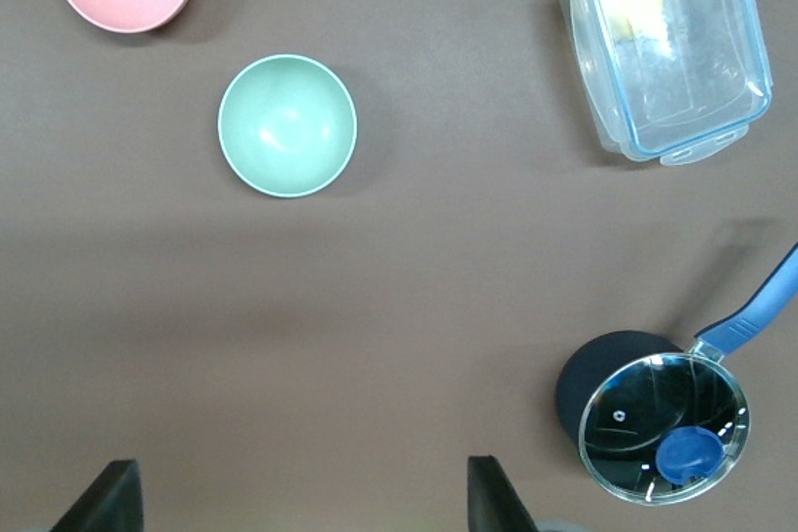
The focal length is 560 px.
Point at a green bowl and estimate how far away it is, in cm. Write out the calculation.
Position in the image: (287, 111)
Opposite edges: (287, 55), (287, 197)
Apparent span = 197 − 55 = 142 px
Actual span ≈ 13.9 cm
Depth = focal length × actual span / apparent span = 560 × 13.9 / 142 = 54.8 cm
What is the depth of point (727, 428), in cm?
55.9
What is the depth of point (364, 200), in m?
0.607
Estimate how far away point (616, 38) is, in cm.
52.8
